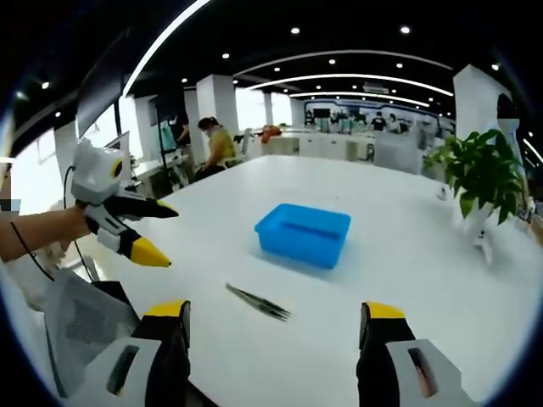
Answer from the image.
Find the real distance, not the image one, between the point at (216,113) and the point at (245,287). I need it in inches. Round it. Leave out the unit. 169
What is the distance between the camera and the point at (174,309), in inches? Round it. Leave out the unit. 4
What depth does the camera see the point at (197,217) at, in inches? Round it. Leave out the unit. 20
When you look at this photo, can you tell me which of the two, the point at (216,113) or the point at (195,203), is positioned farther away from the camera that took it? point at (216,113)
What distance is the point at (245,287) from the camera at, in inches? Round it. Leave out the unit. 11
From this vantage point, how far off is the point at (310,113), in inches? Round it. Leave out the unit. 197
